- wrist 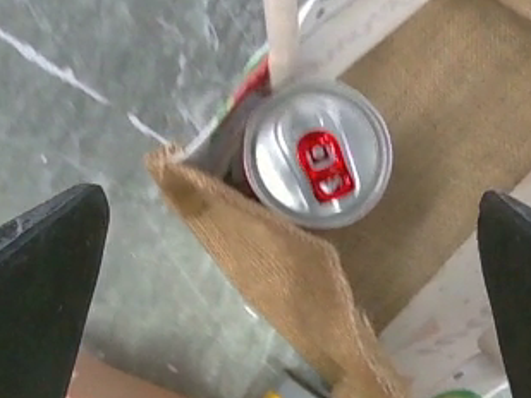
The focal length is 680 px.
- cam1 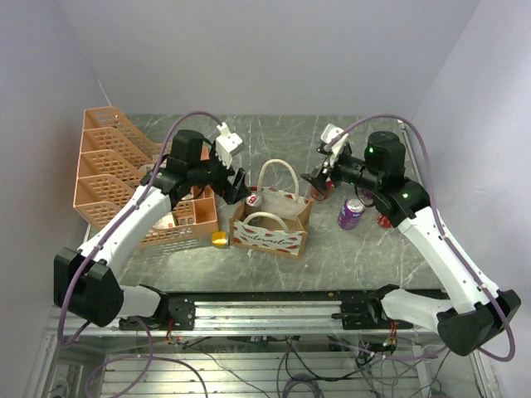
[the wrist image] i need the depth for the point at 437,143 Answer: ~36.7 cm.
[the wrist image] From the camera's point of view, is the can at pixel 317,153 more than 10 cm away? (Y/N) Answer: Y.
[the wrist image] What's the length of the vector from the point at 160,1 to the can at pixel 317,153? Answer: ~18.3 cm.
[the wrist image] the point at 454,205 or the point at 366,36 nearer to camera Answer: The point at 366,36.
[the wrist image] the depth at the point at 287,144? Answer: ~22.6 cm.
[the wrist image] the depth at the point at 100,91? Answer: ~35.7 cm.
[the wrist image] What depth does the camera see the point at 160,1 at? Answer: ~36.4 cm.
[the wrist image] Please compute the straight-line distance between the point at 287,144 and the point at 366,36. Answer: ~10.2 cm.
